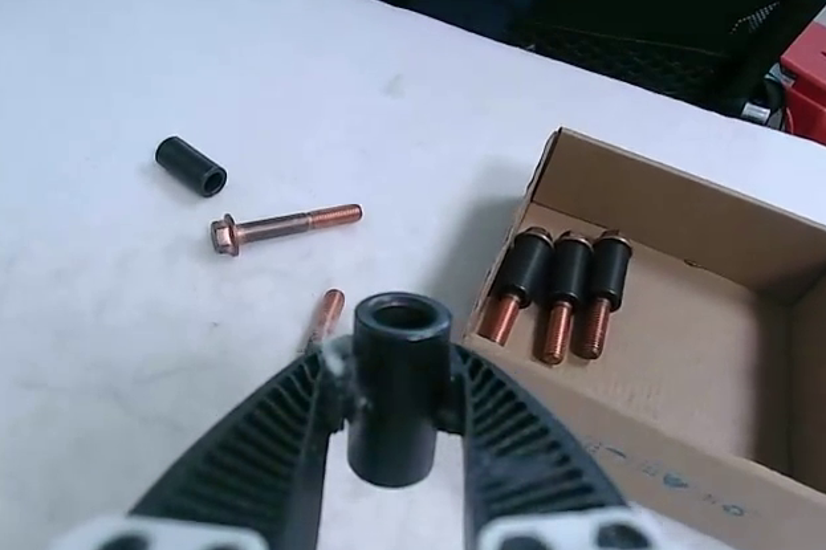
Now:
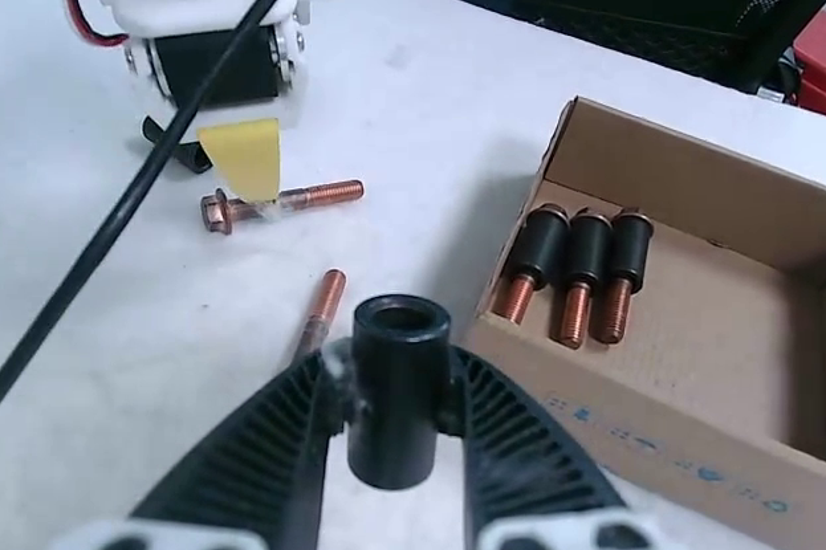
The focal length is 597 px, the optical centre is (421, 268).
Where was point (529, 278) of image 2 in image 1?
[515, 298]
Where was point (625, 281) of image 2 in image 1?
[604, 300]
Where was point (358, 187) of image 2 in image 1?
[357, 211]
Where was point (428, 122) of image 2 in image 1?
[423, 147]
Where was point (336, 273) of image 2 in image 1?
[335, 293]
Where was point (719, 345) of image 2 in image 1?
[691, 360]
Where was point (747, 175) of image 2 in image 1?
[718, 202]
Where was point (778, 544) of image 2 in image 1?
[740, 546]
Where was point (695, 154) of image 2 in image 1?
[670, 182]
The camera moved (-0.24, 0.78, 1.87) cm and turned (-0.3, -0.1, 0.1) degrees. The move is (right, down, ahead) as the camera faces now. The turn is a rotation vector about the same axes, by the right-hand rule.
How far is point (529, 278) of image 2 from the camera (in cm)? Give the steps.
In image 1: (515, 298)
Lens distortion: small
With the camera's turn undone = (515, 298) rotated by (0.3, 0.1, -0.1) degrees = (516, 295)
Disparity in y = 295 − 278 = 17 px
Pixels from centre = 295 − 268 = 27 px
Depth = (focal length × move down − pixels from centre × move ahead) / disparity = (597 × 0.78 − 27 × 1.87) / 17 = (465.66 − 50.49) / 17 = 415.17 / 17 = 24.4 cm
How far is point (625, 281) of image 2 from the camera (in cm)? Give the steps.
In image 1: (604, 300)
Lens distortion: small
With the camera's turn undone = (604, 300) rotated by (0.3, 0.1, -0.1) degrees = (605, 297)
Disparity in x = 605 − 625 = -20 px
Pixels from centre = 605 − 421 = 184 px
Depth = (focal length × move right − pixels from centre × move ahead) / disparity = (597 × (-0.24) − 184 × 1.87) / (-20) = (-143.28 − 344.08) / (-20) = -487.36 / (-20) = 24.4 cm
